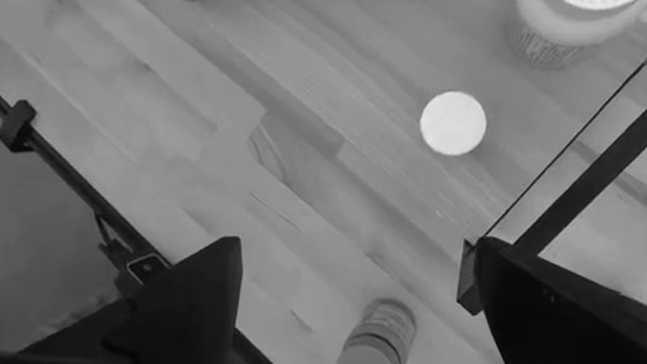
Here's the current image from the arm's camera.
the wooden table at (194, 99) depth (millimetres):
470
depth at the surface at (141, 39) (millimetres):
486
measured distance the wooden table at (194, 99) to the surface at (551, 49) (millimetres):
332
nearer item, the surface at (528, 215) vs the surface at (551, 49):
surface at (551, 49)
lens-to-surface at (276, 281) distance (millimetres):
458
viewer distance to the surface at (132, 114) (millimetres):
497
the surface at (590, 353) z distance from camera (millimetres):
70
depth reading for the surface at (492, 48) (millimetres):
339
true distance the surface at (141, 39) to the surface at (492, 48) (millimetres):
352
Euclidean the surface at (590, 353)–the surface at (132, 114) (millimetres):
502
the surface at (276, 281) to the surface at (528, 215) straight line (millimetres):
237
